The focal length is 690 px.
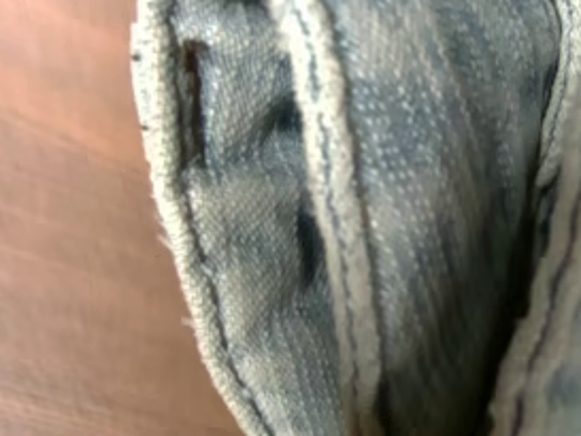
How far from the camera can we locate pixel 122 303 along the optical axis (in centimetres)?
22.0

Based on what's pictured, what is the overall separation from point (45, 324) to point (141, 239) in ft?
0.125

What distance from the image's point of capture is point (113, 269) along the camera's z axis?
0.218 m

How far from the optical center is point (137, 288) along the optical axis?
219 mm

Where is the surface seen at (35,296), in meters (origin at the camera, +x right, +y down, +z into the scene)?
(-0.073, 0.024, 0.219)

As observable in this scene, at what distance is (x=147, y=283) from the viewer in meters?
0.219

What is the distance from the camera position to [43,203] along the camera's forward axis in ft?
0.706

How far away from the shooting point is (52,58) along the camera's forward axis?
209 millimetres

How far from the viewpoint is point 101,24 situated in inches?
8.18

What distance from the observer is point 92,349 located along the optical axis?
22.2 cm

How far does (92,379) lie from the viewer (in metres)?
0.224

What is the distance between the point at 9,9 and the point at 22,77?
18 millimetres

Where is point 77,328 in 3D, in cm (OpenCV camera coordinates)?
(-6.2, 3.4, 22.1)

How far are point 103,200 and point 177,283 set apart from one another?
0.104 ft

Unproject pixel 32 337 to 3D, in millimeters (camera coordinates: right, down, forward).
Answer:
(-75, 36, 221)
